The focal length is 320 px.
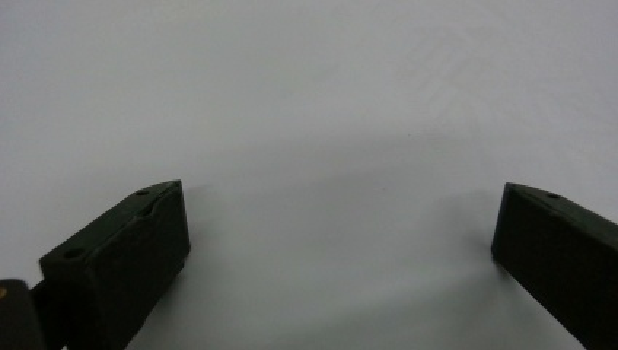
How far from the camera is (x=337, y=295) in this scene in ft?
0.354

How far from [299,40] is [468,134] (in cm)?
9.1

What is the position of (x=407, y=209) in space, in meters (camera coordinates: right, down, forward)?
(0.037, 0.013, 0.121)

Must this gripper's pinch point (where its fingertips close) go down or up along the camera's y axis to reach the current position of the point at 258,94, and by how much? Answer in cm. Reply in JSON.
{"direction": "up", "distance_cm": 4.4}

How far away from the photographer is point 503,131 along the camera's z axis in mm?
135

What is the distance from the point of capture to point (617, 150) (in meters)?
0.132

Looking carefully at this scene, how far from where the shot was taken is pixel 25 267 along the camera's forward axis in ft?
0.362

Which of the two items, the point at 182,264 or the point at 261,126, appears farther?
the point at 261,126

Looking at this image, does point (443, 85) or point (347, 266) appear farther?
point (443, 85)

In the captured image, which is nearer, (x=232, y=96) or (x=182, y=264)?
(x=182, y=264)

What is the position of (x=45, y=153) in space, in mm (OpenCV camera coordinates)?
(-109, -9, 129)

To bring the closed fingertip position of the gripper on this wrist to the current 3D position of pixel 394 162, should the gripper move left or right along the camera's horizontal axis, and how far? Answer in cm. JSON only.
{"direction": "right", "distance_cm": 2.5}

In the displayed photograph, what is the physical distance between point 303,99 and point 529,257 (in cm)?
10.1

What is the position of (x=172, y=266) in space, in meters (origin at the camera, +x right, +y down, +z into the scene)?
(-0.036, 0.024, 0.083)

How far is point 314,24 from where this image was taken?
6.36 inches

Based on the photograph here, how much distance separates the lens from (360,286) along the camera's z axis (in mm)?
109

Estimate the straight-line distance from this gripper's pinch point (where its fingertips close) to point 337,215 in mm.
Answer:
10

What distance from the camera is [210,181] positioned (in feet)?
0.410

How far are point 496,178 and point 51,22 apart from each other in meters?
0.224

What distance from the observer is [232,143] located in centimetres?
13.2

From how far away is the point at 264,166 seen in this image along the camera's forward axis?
0.419 feet

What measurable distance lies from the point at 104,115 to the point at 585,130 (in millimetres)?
209

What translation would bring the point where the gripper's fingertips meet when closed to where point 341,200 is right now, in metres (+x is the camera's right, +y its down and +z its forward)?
(0.003, 0.002, 0.008)

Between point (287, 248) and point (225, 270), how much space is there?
23mm

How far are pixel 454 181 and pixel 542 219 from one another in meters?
0.048
